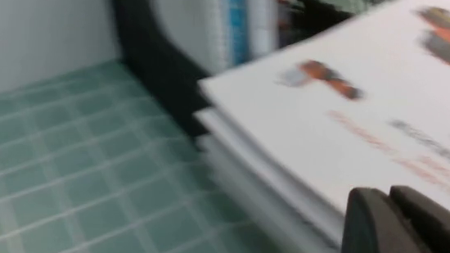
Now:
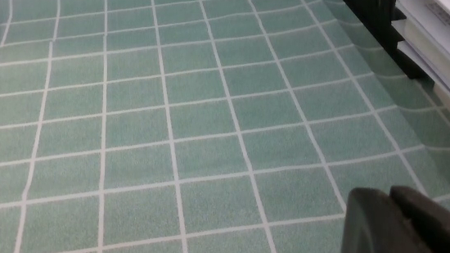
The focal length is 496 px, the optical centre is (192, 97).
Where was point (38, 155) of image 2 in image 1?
out of view
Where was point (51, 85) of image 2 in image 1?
out of view
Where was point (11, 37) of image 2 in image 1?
out of view
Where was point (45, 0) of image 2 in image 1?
out of view
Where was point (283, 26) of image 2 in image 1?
[116, 153]
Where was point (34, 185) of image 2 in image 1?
out of view
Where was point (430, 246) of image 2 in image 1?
on the gripper
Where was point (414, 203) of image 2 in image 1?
on the gripper
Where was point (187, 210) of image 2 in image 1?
out of view
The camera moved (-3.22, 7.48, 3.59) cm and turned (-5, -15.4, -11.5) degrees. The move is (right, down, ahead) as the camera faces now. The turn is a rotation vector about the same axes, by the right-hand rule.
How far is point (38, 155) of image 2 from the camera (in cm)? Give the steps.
Same point in image 1: out of view, so can't triangulate
Depth: about 35.0 cm
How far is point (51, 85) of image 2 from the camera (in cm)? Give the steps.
Same point in image 1: out of view, so can't triangulate
Depth: about 41.5 cm
